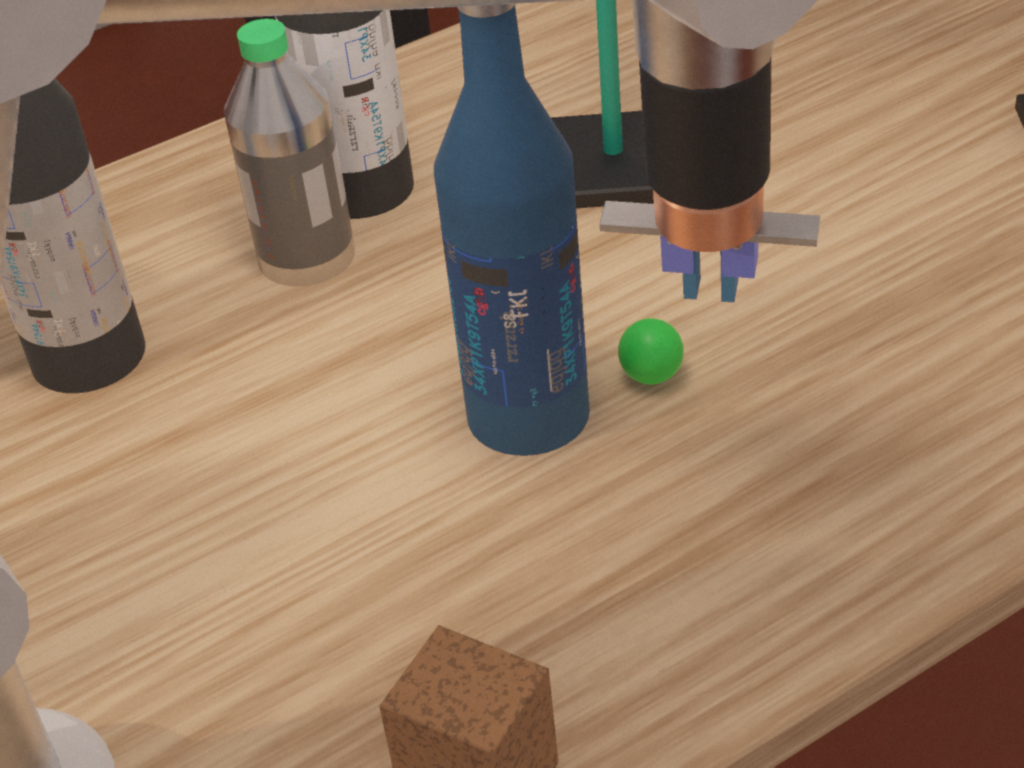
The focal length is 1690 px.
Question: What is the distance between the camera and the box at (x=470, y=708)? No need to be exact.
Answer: Depth: 78 centimetres.

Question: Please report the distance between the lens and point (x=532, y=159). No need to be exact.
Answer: It's about 89 centimetres away.

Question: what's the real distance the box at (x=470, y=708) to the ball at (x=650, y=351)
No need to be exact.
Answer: Close to 31 centimetres.

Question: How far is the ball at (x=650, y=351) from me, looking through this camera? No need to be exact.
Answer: The depth is 102 centimetres.

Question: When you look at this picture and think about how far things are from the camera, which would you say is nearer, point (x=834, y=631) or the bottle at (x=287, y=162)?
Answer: point (x=834, y=631)

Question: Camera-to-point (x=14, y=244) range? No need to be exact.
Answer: Around 101 centimetres.

